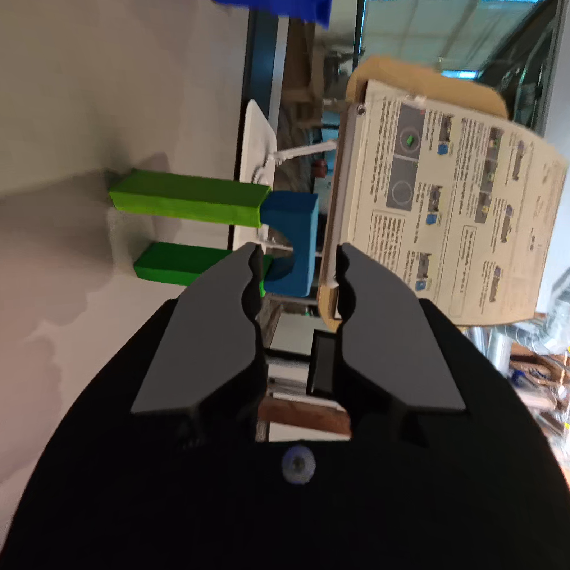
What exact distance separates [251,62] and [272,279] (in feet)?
1.025

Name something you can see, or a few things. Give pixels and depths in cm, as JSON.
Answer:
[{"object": "instruction sheet", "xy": [450, 216], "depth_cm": 36.5}]

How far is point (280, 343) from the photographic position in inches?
180.43

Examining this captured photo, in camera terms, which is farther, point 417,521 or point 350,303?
point 350,303

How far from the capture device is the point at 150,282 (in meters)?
0.225

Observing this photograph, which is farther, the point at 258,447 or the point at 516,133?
the point at 516,133

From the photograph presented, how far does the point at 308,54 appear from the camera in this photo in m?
2.685

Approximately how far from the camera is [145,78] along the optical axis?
18.1cm

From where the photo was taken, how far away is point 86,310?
0.173 metres

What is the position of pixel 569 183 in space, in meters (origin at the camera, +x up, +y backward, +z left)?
(0.846, -2.175, -2.353)

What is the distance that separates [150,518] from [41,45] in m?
0.177

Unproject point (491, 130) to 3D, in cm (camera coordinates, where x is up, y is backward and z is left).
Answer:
(20.6, -35.0, -27.4)

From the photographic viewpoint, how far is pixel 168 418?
66 millimetres

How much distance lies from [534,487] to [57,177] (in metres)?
0.196

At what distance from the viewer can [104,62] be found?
0.496 ft

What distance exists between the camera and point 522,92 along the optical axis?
2834 mm

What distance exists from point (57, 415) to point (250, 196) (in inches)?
6.13

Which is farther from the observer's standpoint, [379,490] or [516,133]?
[516,133]
